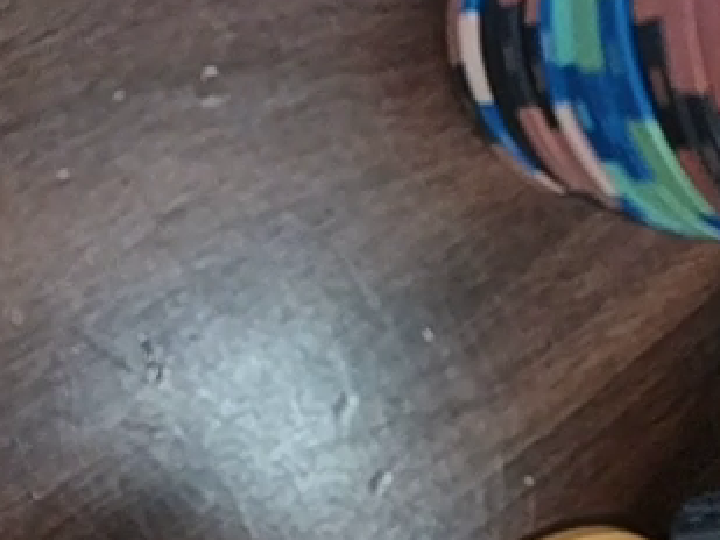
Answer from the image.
How far do you reckon the surface at (108, 210) is from the surface at (408, 224)? Tell me briefly. approx 33 mm
If I'm looking through this camera, how far away is the surface at (171, 496)? Tell me briefly. The camera is 78 mm from the surface at (171, 496).
How much distance separates the camera from the surface at (334, 322)? Tell me briefly. Estimated at 84 mm.
Give me the range from the camera to the surface at (408, 224). Tell me briefly. 87 mm.
Say the depth of the surface at (327, 5). Tell me briefly. 82 mm.
Work out how far the surface at (108, 210) is from the camera's viewpoint. Tell me briefly. 75 mm or so.
I want to know how far the surface at (96, 87) is from the camera. Tell me briefly. Approximately 74 mm.
